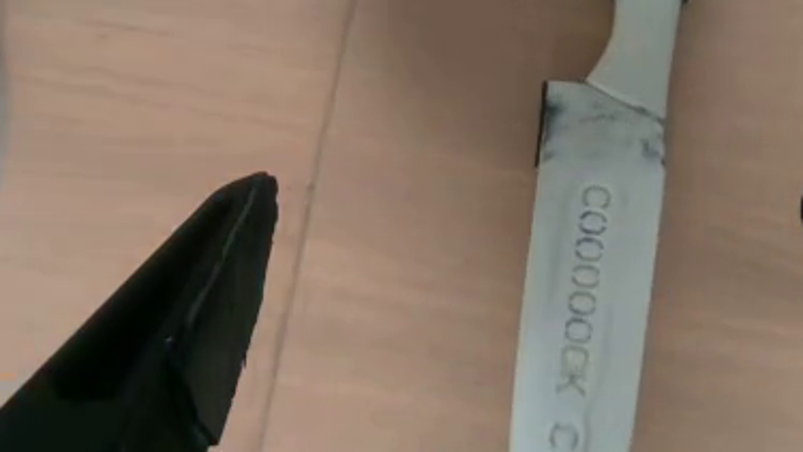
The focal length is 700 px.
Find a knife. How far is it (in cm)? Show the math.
Position in the image: (598, 191)
Opposite edges: (539, 181), (660, 196)
Span in the image = √((660 - 539)² + (196 - 181)²) = 122 px
Real span ≈ 4.2 cm
Distance = focal length × real span / span in the image = 700 × 4.2 / 122 = 24.1 cm
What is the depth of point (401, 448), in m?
0.244
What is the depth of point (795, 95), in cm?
26.0
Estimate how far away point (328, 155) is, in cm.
26.3
